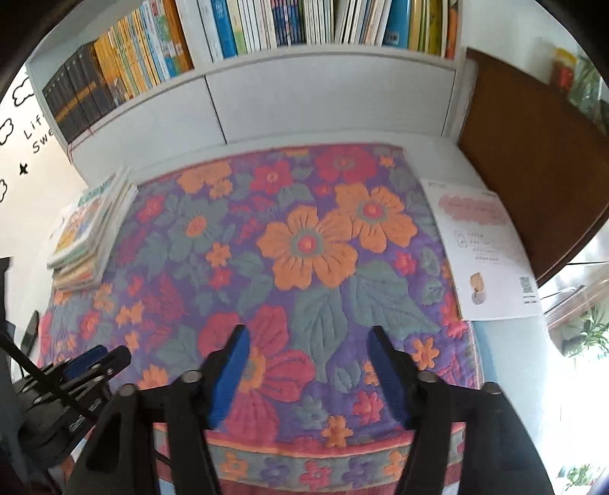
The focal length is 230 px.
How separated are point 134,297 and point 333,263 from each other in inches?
10.24

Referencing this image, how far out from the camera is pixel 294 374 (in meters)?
0.19

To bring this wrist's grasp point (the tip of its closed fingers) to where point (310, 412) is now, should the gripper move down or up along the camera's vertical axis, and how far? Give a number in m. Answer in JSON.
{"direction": "down", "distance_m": 0.088}

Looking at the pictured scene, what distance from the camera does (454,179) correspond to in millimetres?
315

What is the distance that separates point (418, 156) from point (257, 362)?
1.319 ft

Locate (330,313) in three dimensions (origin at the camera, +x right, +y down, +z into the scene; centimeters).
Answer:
(2.2, 4.3, 22.0)

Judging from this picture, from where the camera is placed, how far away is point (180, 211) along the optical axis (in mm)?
320

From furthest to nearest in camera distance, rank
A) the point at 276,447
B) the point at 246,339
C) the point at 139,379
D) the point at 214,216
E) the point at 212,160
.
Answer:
the point at 212,160 → the point at 214,216 → the point at 139,379 → the point at 276,447 → the point at 246,339

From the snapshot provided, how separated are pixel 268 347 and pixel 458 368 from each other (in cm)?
18.6

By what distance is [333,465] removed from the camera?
14.8 centimetres

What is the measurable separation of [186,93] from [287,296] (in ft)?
1.42

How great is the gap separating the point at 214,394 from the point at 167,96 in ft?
1.70

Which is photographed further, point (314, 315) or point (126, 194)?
point (126, 194)

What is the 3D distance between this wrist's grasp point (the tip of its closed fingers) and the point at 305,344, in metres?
0.08

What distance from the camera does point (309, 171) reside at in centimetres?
33.0

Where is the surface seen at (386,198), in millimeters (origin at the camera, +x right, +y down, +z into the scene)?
(106, -92, 290)

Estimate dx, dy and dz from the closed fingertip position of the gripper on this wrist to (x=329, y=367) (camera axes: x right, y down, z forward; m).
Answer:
(0.018, 0.051, 0.065)

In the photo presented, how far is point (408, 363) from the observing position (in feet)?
0.26

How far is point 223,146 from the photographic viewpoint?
42.9 centimetres

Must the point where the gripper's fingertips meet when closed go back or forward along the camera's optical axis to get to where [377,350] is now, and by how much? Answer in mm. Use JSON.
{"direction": "back", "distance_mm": 31}

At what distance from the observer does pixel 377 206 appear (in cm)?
28.3

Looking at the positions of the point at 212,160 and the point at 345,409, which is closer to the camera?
the point at 345,409

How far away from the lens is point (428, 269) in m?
0.23

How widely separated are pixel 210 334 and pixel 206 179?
0.872ft

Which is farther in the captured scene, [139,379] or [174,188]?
[174,188]

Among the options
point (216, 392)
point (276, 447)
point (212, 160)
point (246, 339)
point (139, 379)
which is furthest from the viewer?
point (212, 160)

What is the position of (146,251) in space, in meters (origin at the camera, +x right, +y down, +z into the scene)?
(-0.236, -0.025, 0.286)
